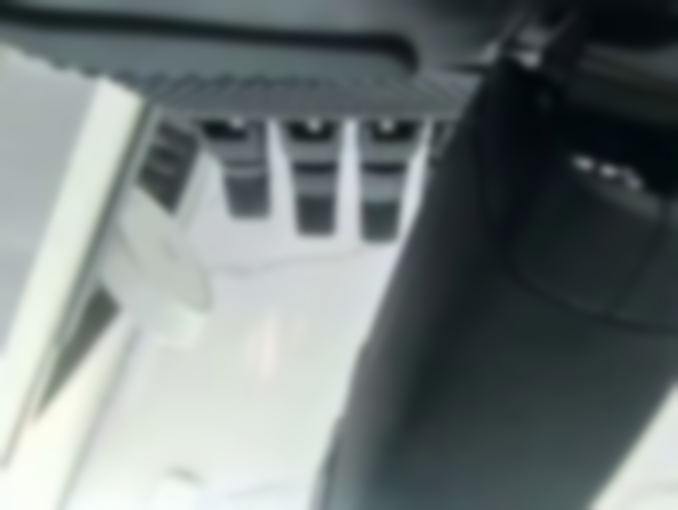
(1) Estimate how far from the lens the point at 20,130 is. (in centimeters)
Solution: I'd estimate 23.8cm.
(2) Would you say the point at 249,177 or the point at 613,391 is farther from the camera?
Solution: The point at 249,177, by depth.
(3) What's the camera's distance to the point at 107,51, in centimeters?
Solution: It's about 6.6cm away.
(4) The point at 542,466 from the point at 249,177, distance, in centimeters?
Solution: They're about 13.2cm apart.
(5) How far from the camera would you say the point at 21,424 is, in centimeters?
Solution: Approximately 37.2cm.
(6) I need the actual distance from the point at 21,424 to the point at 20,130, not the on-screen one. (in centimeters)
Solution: My estimate is 22.5cm.
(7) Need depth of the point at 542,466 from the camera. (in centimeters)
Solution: The depth is 6.9cm.
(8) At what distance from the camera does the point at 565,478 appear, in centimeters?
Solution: 7.0cm from the camera.
